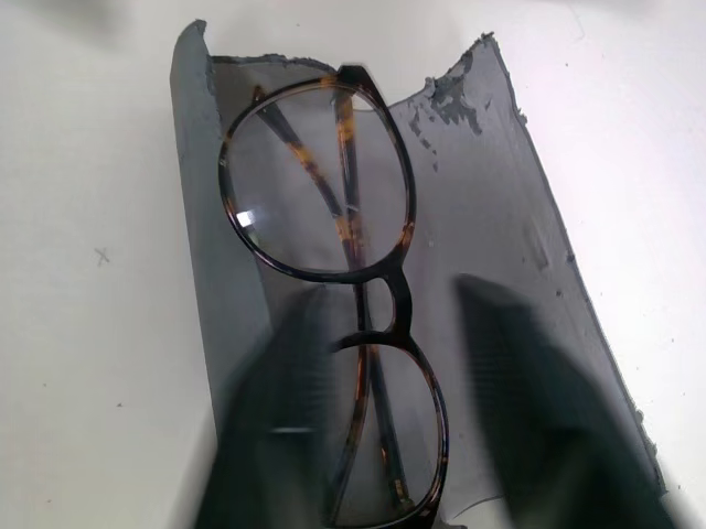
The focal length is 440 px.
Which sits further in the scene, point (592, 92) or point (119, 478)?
point (592, 92)

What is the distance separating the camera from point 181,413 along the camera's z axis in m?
0.118

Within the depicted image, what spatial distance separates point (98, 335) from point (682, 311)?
0.784ft

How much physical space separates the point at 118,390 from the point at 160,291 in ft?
0.094

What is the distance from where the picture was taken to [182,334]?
0.123 m

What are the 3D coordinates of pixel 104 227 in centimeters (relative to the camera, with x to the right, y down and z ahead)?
(-7.1, -1.0, 12.6)

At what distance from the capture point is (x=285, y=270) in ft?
0.349

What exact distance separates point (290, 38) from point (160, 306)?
11.6cm

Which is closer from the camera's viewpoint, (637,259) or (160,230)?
(160,230)

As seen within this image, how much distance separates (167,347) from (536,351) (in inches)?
3.78

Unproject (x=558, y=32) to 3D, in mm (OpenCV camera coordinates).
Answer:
(118, -129, 242)

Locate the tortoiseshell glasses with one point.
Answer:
[400,304]

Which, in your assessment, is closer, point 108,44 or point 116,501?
point 116,501

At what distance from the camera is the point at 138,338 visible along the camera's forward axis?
0.394 ft

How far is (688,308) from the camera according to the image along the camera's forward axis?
0.205 meters

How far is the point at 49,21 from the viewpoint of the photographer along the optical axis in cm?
13.9

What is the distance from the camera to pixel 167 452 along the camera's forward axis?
4.51 inches

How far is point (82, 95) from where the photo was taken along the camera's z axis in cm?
13.5
